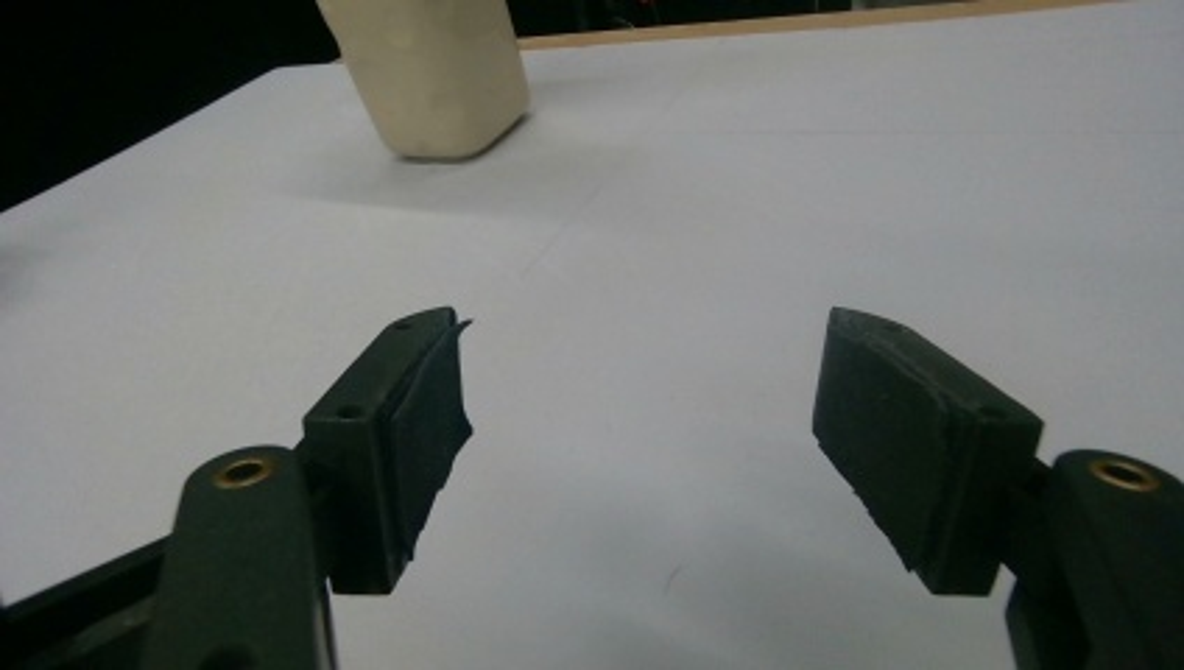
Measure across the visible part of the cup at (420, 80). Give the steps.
Actual size ≈ 10.0 cm
Opposite edges: (353, 80), (526, 80)
Apparent size = 526 - 353 = 173 px
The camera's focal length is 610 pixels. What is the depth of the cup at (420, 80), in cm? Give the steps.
Depth = focal length * actual size / apparent size = 610 * 10.0 / 173 = 35.3 cm
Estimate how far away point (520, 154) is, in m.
0.353
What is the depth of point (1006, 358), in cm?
17.5
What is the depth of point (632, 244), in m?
0.260
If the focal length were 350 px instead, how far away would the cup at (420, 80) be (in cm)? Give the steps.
Depth = focal length * actual size / apparent size = 350 * 10.0 / 173 = 20.2 cm
